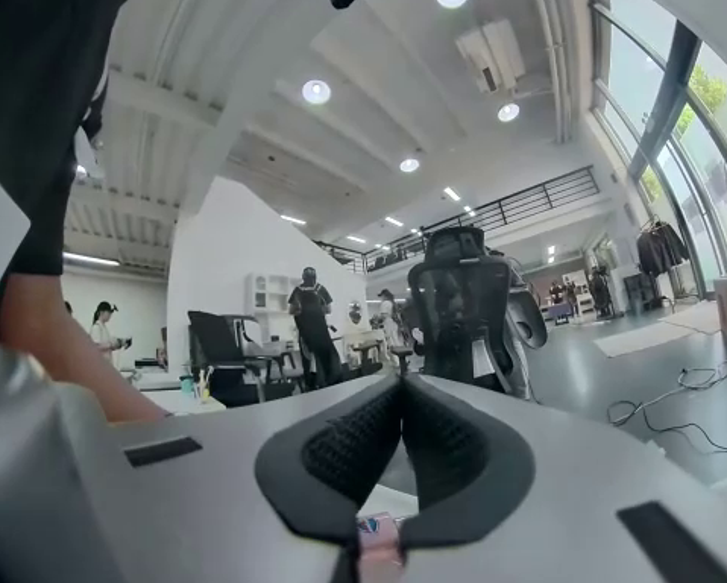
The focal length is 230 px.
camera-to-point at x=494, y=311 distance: 102 centimeters
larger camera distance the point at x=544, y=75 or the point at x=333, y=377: The point at x=544, y=75
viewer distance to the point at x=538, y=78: 278 centimeters
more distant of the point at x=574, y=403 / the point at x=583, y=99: The point at x=583, y=99
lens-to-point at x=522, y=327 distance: 139 centimeters
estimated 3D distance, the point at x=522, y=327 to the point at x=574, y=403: 70 centimeters
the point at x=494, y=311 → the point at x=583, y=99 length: 559 centimeters
